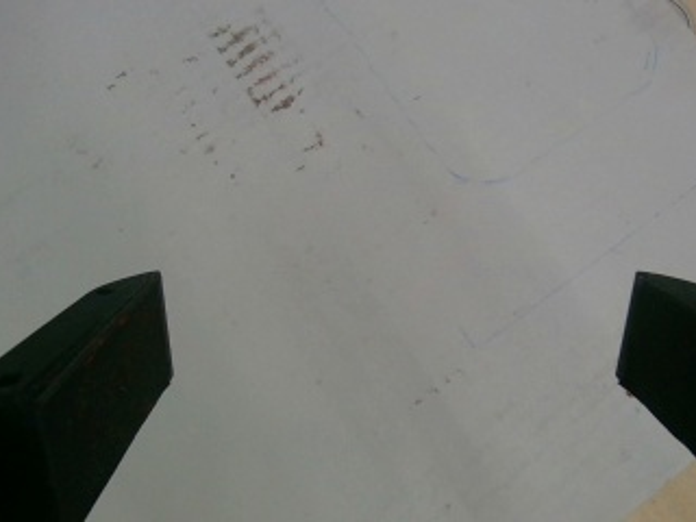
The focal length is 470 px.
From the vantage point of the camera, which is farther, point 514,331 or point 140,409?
point 514,331

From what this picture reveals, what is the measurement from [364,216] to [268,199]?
0.192 feet

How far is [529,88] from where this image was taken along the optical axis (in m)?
0.307

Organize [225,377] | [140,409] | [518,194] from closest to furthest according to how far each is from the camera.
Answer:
1. [140,409]
2. [225,377]
3. [518,194]

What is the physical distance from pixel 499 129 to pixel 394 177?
76 mm

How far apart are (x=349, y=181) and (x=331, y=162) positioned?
0.016m

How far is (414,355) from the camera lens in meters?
0.272

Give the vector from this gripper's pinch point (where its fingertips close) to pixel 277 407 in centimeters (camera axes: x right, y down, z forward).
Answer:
(-4.8, 7.5, 15.1)

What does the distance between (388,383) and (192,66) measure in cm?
23.0

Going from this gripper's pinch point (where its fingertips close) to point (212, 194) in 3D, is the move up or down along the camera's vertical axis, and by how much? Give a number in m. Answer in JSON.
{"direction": "up", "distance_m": 0.046}

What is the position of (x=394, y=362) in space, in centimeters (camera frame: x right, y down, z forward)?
(2.7, 5.8, 27.1)

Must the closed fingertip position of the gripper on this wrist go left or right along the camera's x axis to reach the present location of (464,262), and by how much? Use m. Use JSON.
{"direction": "right", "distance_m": 0.061}

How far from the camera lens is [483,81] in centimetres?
30.7

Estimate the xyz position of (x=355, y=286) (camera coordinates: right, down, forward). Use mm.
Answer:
(4, 15, 278)

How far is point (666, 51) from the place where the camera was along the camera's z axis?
0.318 meters

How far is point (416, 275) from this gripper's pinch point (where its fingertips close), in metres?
0.171

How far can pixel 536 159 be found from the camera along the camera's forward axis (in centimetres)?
29.8

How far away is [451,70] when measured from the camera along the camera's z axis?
12.08 inches

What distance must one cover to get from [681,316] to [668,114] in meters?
0.299

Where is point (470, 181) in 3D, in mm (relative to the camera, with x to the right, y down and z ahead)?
(76, -49, 293)

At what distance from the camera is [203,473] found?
0.255m

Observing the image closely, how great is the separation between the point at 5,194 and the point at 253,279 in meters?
0.157

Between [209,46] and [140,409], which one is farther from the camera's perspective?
[209,46]

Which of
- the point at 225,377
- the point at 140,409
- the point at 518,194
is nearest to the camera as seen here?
the point at 140,409

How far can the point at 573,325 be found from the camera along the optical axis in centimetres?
28.0

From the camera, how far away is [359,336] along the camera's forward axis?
27.3 cm
